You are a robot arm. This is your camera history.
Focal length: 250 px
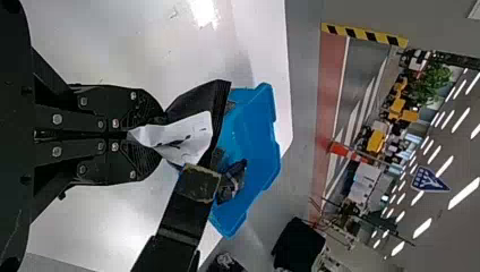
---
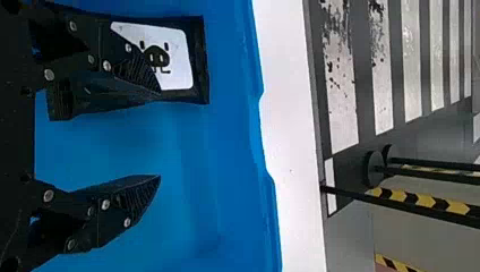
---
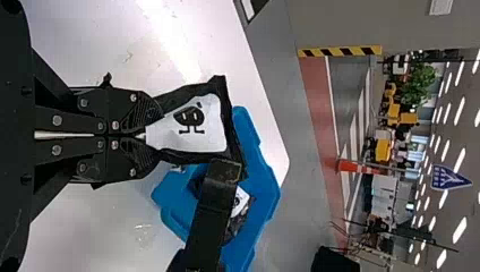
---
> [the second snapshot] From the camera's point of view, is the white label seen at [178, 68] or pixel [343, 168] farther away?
Pixel [343, 168]
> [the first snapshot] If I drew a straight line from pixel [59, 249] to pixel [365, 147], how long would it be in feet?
About 26.5 ft
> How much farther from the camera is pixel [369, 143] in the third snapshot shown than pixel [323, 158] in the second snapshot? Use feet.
18.2 ft
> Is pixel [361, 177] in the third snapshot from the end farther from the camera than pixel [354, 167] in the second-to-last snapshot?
Yes
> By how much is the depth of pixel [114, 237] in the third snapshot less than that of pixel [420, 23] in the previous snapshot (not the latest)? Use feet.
8.4 ft
